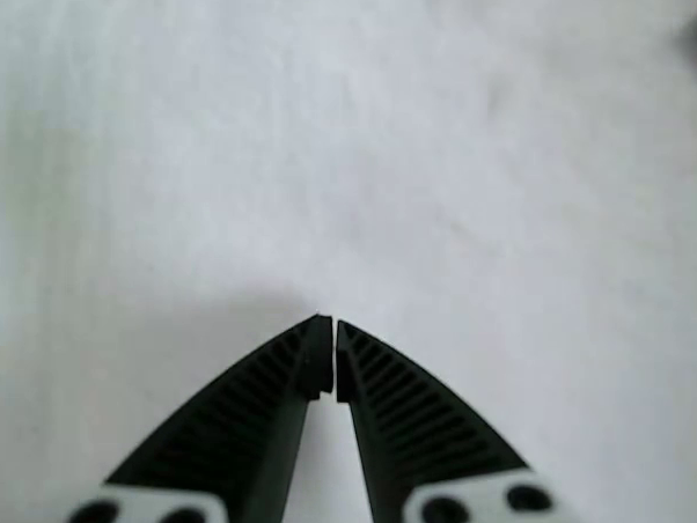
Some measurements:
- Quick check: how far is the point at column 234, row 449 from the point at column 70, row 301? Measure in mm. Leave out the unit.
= 85
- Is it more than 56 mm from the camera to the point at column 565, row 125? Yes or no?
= Yes.
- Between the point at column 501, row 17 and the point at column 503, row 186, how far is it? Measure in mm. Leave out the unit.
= 47
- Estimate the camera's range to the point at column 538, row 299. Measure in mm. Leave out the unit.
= 135
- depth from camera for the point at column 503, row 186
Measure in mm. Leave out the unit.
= 139
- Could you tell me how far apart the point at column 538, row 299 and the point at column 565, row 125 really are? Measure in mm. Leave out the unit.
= 47
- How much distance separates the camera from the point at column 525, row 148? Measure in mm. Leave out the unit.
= 139
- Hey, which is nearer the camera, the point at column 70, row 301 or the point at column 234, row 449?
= point at column 234, row 449
